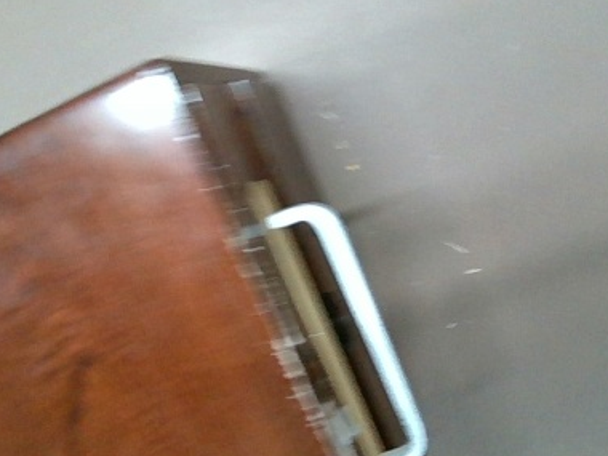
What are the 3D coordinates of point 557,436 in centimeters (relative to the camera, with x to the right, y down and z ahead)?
(20.8, 17.1, 50.1)

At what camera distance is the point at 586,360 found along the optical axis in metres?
0.484

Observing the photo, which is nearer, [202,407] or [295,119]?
[202,407]

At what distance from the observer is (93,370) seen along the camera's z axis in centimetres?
31.1

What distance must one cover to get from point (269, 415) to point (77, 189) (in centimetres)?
14.2

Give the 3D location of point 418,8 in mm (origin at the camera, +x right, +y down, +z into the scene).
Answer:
(82, -157, 450)

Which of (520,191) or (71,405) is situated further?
(520,191)

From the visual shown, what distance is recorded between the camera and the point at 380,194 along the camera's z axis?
0.481 m

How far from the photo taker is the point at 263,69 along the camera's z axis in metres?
0.475

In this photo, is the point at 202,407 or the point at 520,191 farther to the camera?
the point at 520,191

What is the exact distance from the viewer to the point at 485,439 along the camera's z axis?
1.674 feet

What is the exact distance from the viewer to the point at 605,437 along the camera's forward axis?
49.5 centimetres

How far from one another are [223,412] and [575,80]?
0.335 m

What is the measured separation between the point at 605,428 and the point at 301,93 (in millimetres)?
360

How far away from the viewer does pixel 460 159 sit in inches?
18.39

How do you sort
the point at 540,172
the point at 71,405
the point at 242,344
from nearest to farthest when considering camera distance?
the point at 242,344, the point at 71,405, the point at 540,172

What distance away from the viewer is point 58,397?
0.318 meters

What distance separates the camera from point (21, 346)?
0.314 meters

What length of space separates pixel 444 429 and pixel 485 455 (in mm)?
41

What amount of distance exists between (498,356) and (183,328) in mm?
295

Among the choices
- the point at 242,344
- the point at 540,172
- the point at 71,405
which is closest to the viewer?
the point at 242,344

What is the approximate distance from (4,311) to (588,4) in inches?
16.50

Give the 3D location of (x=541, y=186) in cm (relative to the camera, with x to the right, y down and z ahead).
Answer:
(17.7, -3.1, 46.2)
